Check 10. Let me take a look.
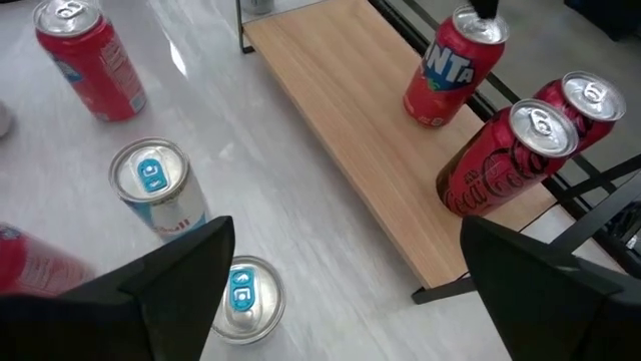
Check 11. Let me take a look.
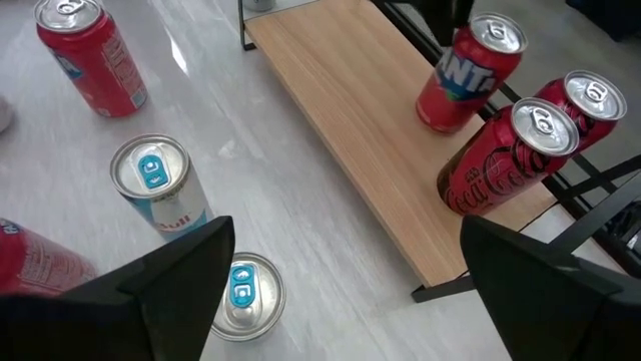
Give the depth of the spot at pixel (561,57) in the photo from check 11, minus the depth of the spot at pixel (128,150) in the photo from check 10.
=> 173.7 centimetres
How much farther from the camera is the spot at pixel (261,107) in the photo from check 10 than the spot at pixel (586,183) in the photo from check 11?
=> 9.0 centimetres
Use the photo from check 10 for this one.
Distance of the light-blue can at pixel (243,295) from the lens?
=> 20.2 centimetres
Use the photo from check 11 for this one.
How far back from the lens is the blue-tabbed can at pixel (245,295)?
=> 20.1 centimetres
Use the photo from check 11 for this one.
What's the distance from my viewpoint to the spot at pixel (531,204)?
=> 36.1 centimetres
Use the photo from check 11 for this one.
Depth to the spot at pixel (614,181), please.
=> 33.3 centimetres
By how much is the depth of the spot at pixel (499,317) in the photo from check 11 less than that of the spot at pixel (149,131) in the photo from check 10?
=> 30.8 centimetres
